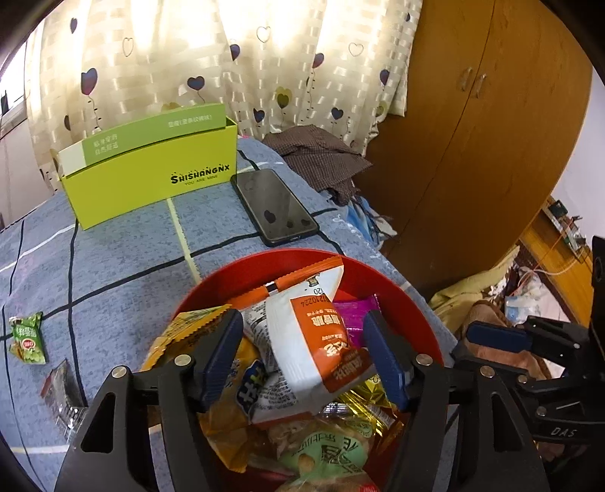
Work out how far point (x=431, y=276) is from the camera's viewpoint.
around 0.905 meters
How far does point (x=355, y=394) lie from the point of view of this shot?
around 0.132 meters
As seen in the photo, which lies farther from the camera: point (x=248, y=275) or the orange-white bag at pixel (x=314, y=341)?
point (x=248, y=275)
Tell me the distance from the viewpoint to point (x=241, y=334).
around 0.109 meters
